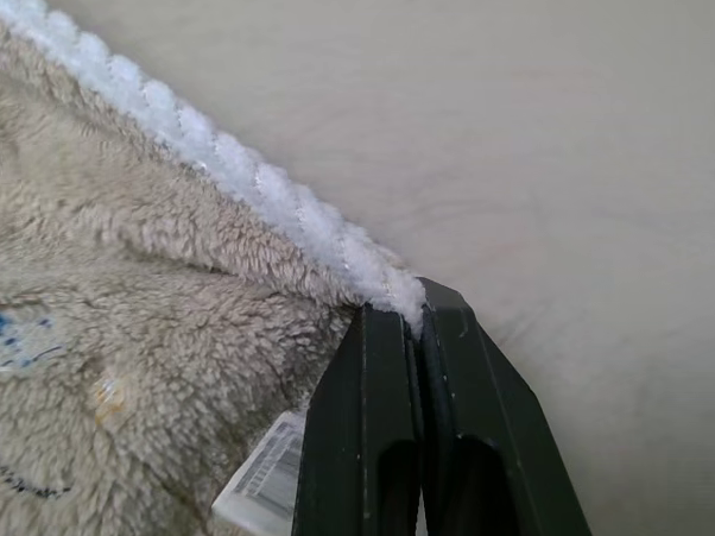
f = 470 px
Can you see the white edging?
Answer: Yep
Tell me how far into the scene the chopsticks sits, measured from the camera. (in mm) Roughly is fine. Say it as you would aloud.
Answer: Not visible
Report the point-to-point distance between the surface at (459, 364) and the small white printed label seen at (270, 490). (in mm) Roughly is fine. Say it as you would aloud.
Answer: Thirty-eight millimetres
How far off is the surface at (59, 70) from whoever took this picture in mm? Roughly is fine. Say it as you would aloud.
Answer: One hundred four millimetres
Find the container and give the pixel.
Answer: Container not visible
